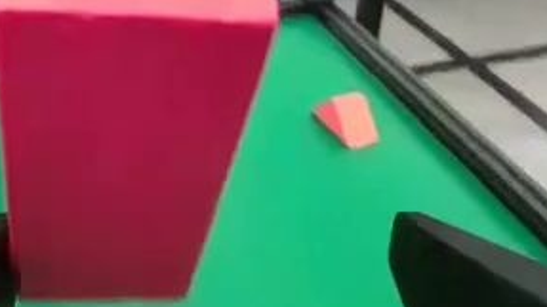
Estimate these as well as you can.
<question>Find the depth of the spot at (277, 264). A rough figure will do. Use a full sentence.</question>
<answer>The range from the camera to the spot at (277, 264) is 418 millimeters.</answer>
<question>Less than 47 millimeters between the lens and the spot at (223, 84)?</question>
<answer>No.</answer>
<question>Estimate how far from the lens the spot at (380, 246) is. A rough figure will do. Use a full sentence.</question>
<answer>The spot at (380, 246) is at a depth of 437 millimeters.</answer>
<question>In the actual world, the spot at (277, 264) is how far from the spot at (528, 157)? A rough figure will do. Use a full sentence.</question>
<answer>The spot at (277, 264) and the spot at (528, 157) sit about 1692 millimeters from each other.</answer>
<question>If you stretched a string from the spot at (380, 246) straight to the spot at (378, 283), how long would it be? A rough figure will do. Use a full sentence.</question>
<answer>The real-world distance between the spot at (380, 246) and the spot at (378, 283) is approximately 31 millimeters.</answer>
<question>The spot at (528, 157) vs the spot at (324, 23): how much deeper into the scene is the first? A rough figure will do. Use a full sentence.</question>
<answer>Compared with the spot at (324, 23), the spot at (528, 157) is farther from the lens by 1261 millimeters.</answer>
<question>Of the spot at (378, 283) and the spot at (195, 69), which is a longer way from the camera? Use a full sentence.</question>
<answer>Of the spot at (378, 283) and the spot at (195, 69), the more distant from the viewpoint is the spot at (378, 283).</answer>
